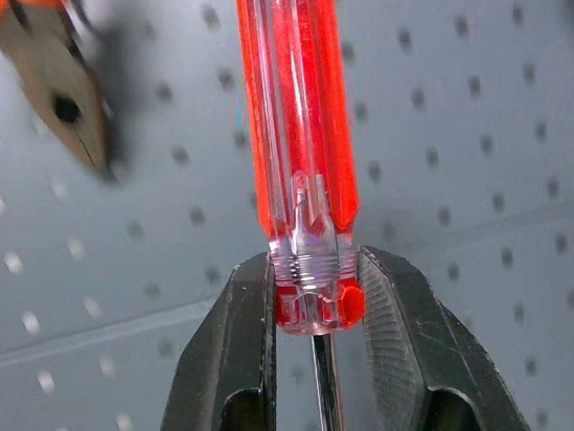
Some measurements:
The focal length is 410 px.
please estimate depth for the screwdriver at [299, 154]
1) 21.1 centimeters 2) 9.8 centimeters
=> 2)
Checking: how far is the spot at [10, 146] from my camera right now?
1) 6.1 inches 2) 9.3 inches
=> 1)
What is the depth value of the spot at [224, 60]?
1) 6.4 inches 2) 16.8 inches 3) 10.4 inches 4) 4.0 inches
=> 1)
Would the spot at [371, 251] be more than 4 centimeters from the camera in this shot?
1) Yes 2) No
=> 1)
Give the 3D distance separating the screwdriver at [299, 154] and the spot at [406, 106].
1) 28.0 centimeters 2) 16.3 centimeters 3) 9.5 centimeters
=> 3)
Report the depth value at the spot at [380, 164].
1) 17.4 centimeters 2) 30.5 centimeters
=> 1)
